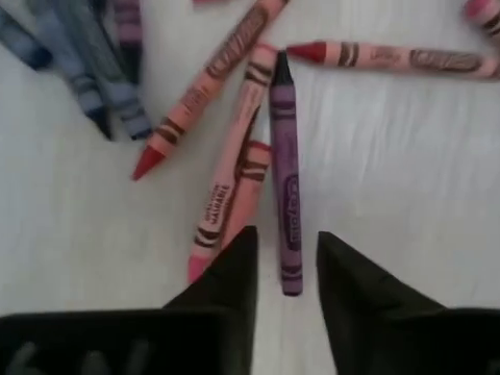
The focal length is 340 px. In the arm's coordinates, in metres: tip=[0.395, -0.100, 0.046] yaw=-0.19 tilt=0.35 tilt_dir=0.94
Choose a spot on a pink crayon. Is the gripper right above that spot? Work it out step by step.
Pink crayon: pixel (230, 178)
Spot straight below the gripper: (279, 236)
Gap right in the picture ≈ -0.017 m
Gap up in the picture ≈ 0.022 m
Picture right, in the arm's axes = (cos(yaw), sin(yaw)) = (cos(-0.19), sin(-0.19)) = (0.982, -0.189)
Picture up, in the arm's axes = (-sin(yaw), cos(yaw)) = (0.189, 0.982)
Move = gap right · picture right + gap up · picture up = -0.017 · (0.982, -0.189) + 0.022 · (0.189, 0.982) = (-0.013, 0.025) m
Goal = tip + move = (0.395, -0.100) + (-0.013, 0.025) = (0.382, -0.075) m
Distance to move = √((-0.013)² + 0.025²) = 0.028 m
Lined up (within 0.02 m)? 0.028 ≥ 0.02, so no
